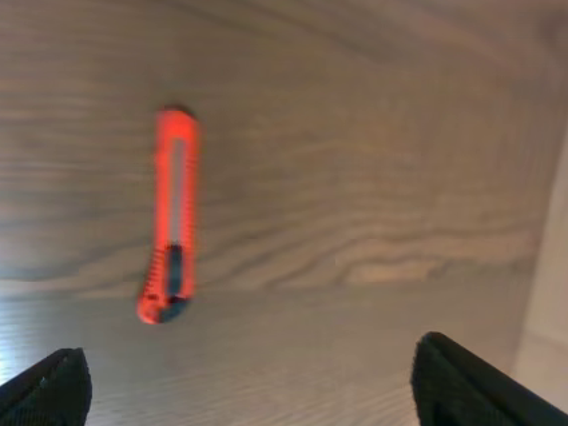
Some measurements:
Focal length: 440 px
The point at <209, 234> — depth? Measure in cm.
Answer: About 31.8 cm.
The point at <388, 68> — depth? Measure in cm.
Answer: About 37.2 cm.
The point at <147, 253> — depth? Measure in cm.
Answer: About 29.7 cm.
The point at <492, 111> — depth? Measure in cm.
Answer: About 44.5 cm.
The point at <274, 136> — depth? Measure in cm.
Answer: About 33.1 cm.
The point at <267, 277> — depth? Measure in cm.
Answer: About 35.0 cm.
